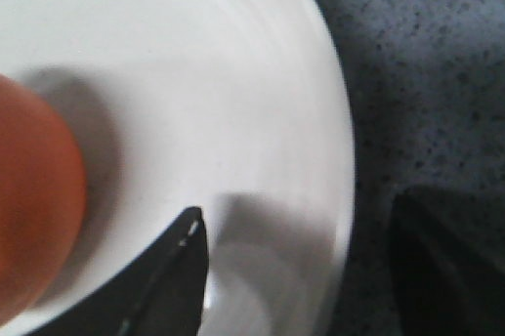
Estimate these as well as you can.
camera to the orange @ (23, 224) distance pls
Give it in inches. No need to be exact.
4 inches
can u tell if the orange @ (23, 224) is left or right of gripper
left
